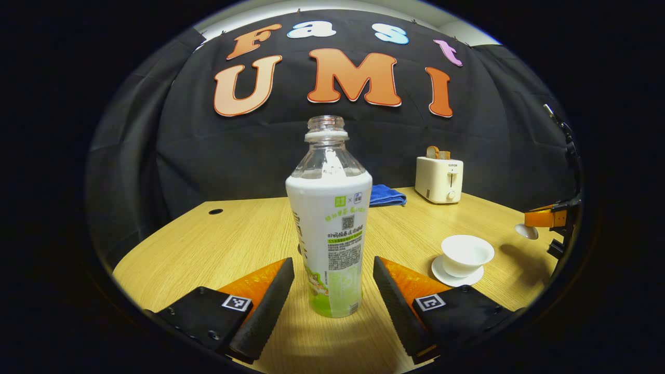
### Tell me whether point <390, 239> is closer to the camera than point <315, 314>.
no

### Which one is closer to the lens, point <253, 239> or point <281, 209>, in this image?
point <253, 239>

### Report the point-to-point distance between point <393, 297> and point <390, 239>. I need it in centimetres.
23.3 cm

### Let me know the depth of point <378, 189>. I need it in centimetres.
54.9 cm

